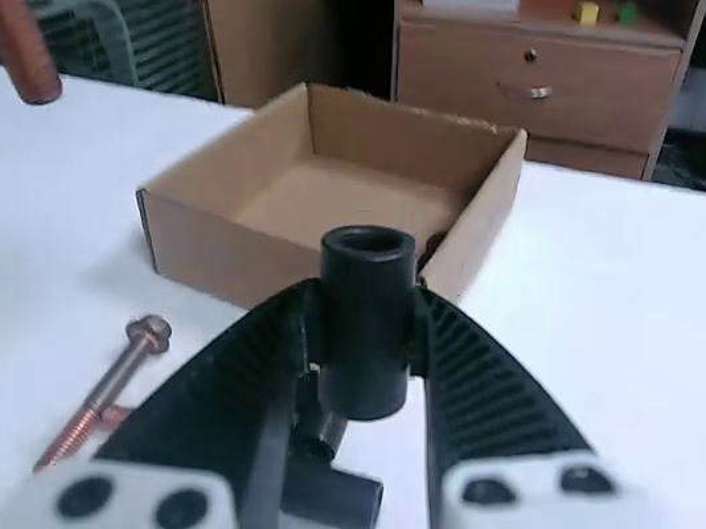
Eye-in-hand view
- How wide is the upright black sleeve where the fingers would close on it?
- The width of the upright black sleeve is 1.9 cm.
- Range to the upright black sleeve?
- The range from the camera to the upright black sleeve is 11.7 cm.
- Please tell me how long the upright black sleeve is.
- The span of the upright black sleeve along its longest direction is 4.2 cm.
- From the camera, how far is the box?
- The estimated depth of the box from the camera is 27.3 cm.
